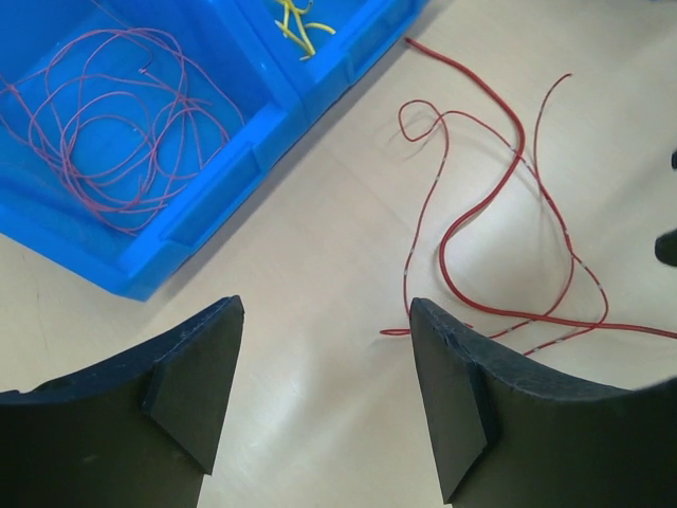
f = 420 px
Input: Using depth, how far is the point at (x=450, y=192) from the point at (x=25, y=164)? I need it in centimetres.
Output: 30.7 cm
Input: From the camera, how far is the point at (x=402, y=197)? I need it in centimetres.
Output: 27.9 cm
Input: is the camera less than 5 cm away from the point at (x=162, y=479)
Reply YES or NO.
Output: NO
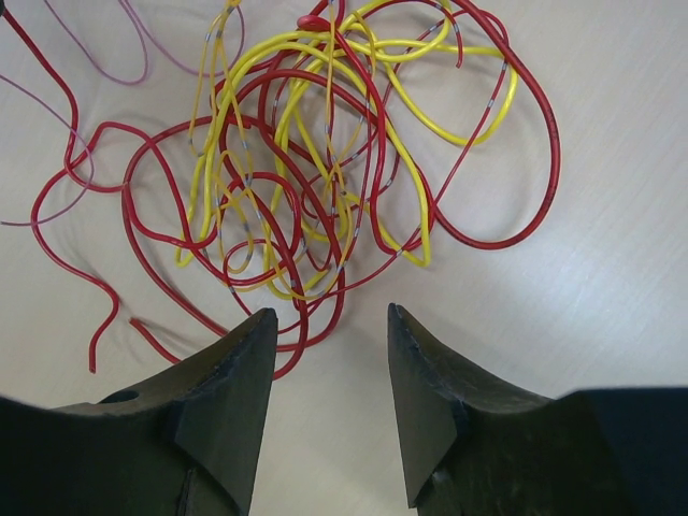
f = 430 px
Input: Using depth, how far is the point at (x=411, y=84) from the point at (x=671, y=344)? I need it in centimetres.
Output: 15.6 cm
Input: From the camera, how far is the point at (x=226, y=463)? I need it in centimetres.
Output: 8.8 cm
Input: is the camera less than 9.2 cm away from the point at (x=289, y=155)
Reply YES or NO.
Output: NO
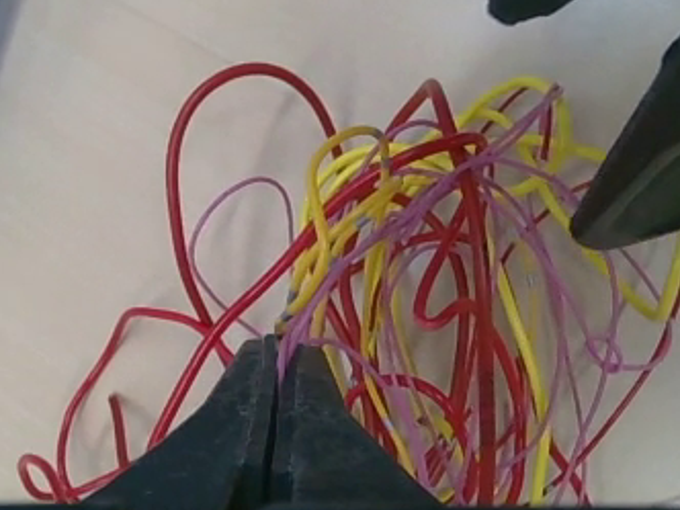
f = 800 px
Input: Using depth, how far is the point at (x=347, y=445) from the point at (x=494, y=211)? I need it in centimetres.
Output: 14.5 cm
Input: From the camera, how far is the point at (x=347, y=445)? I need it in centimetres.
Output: 9.4 cm
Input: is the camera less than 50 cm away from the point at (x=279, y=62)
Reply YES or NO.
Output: YES
